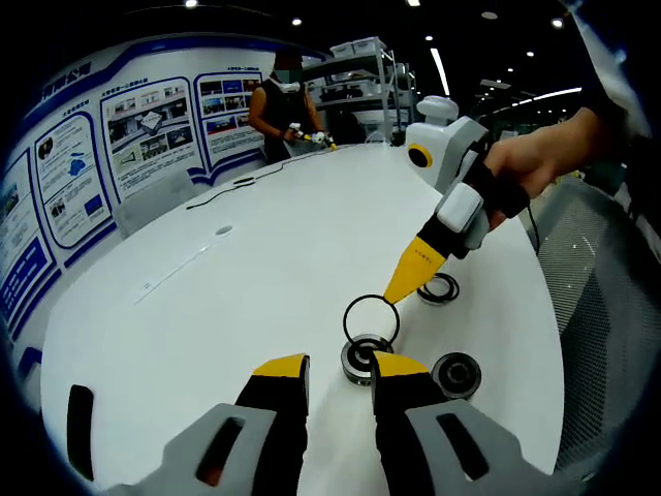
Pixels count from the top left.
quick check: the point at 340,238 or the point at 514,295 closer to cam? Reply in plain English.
The point at 514,295, it seems.
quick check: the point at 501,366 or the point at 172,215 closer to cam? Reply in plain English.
The point at 501,366, it seems.
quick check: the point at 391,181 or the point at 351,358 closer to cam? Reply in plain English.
The point at 351,358, it seems.
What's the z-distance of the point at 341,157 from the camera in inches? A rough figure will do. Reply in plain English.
About 41 inches from the camera.
